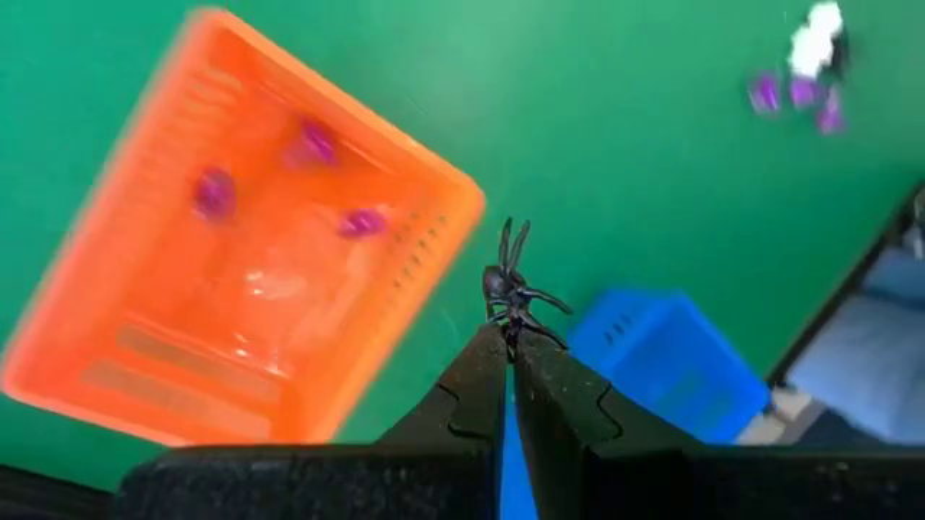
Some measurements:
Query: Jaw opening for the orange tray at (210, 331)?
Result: Around 11.6 cm
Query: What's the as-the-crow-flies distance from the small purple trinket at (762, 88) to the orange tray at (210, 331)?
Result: Around 33.2 cm
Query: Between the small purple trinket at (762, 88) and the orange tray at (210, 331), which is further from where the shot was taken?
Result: The small purple trinket
